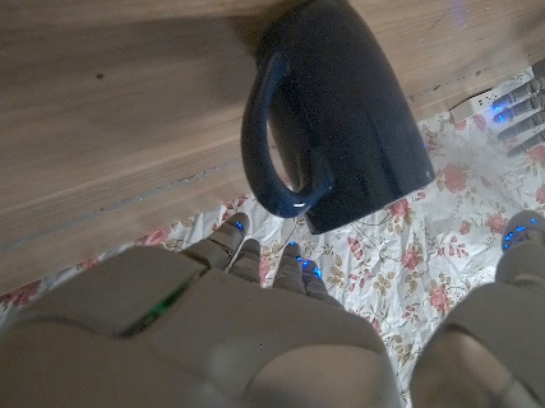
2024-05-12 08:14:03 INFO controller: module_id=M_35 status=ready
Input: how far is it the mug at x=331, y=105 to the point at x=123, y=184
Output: 0.219 meters.
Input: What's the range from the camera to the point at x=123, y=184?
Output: 0.285 meters.
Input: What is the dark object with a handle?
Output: It is a dark blue mug.
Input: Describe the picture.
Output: Grey robotic fingers with small blue lights are near a dark mug, with a wood-look surface and a white floral covering around it.
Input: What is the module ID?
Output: It is M_35.
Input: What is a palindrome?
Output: A palindrome is a word or phrase that reads the same forwards and backwards.
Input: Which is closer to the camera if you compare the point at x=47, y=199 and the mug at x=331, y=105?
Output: The mug at x=331, y=105.
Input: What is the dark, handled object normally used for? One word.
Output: Drinking
